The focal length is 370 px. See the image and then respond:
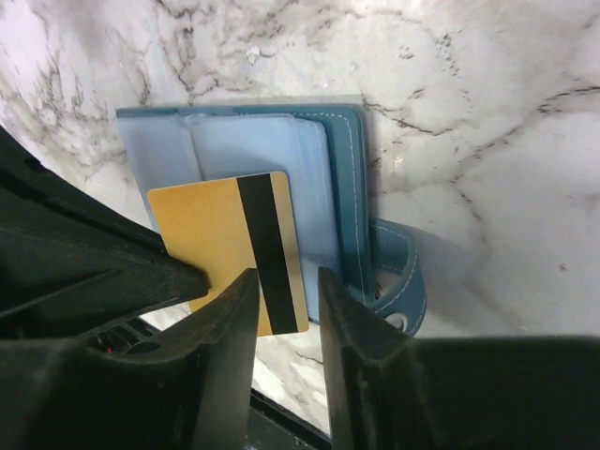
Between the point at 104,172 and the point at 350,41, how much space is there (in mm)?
221

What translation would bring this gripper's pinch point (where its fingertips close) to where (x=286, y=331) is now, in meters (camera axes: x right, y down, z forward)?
(-0.002, 0.030, 0.025)

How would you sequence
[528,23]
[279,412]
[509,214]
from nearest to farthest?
1. [528,23]
2. [509,214]
3. [279,412]

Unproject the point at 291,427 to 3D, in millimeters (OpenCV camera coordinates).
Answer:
(-8, 146, 266)

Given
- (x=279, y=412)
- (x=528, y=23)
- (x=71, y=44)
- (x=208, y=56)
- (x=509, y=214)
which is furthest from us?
(x=279, y=412)

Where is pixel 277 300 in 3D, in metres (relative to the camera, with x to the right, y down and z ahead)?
(-0.011, 0.033, 0.166)

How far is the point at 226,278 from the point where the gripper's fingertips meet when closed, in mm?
29

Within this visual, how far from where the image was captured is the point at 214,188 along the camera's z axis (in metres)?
0.14

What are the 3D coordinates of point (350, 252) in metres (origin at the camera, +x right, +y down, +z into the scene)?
(0.018, 0.010, 0.139)

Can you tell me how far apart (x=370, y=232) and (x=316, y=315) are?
5.6 centimetres

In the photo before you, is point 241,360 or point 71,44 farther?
point 71,44

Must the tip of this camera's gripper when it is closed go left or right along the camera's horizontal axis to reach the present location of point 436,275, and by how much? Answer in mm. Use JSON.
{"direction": "right", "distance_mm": 53}

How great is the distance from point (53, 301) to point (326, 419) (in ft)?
0.53

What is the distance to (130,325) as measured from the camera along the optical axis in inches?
15.33

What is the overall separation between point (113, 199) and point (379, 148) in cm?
22.7

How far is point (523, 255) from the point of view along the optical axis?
0.11 metres

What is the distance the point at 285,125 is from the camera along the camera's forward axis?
0.427ft

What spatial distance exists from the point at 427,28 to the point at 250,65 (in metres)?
0.07

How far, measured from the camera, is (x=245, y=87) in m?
0.15

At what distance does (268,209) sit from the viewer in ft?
0.47

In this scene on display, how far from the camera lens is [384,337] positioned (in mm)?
78

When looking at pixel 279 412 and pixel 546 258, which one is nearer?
pixel 546 258

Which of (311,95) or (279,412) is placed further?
(279,412)

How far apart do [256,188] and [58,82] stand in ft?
0.67

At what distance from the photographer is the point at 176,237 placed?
0.486 ft

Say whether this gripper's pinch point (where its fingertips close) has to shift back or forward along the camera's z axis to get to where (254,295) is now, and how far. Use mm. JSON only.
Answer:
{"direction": "back", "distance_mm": 22}

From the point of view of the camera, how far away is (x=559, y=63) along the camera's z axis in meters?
0.09
